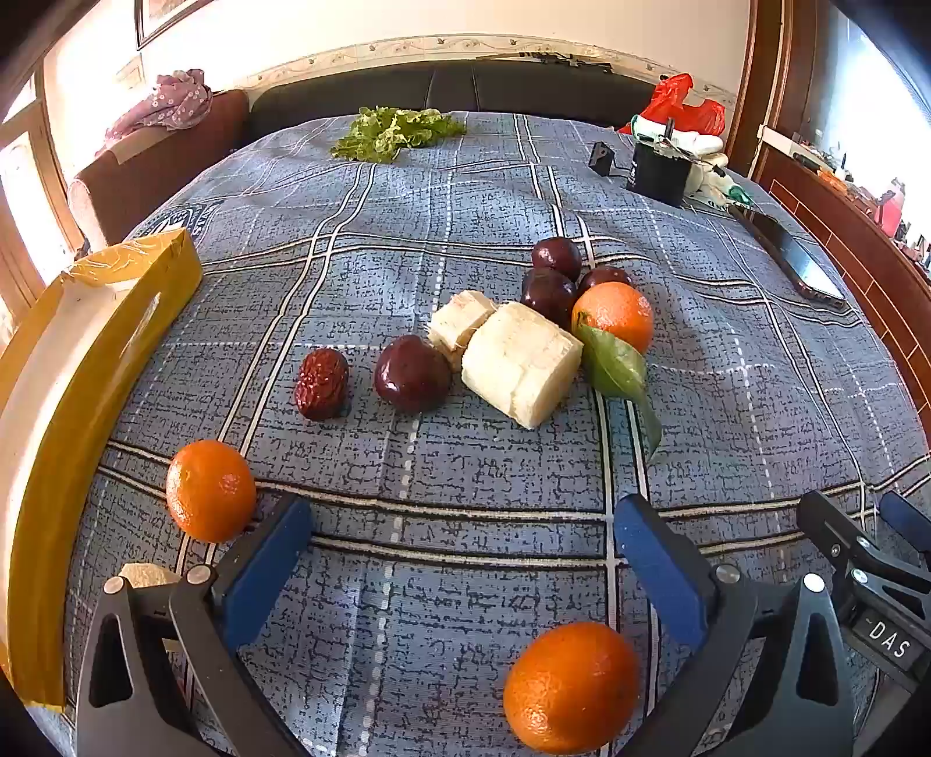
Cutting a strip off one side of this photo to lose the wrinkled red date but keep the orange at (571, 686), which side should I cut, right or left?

left

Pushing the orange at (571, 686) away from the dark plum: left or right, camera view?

right

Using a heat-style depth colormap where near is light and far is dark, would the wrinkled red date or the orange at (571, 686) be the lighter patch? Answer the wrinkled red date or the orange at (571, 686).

the orange

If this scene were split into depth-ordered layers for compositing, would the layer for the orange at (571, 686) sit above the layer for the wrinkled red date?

yes

